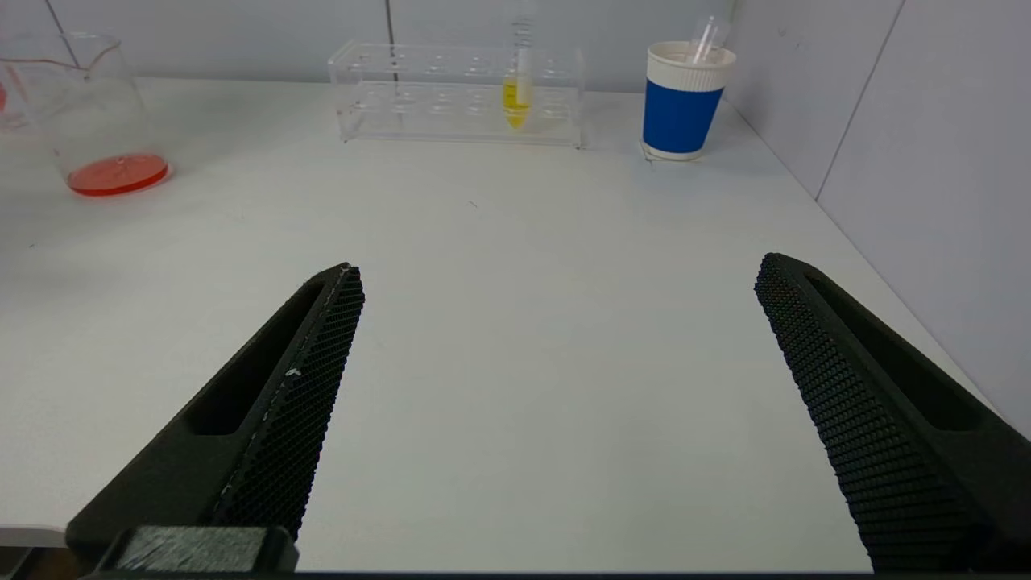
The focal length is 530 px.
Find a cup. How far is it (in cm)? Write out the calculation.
Location: (685, 83)
Edge pixels: (683, 160), (691, 62)
Apparent size = √((691 − 683)² + (160 − 62)²) = 98 px
Actual size ≈ 9.0 cm
Depth = focal length × actual size ÷ apparent size = 530 × 9.0 ÷ 98 = 48.7 cm
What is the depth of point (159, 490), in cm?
6.8
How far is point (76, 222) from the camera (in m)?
0.39
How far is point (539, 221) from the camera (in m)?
0.41
